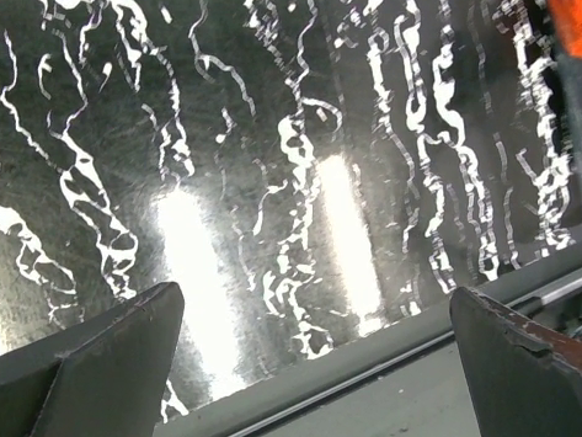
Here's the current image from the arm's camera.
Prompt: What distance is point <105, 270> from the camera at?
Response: 0.343 m.

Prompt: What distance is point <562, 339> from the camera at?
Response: 0.097 m.

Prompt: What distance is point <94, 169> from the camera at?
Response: 0.340 m.

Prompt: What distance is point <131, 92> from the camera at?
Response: 0.349 m.

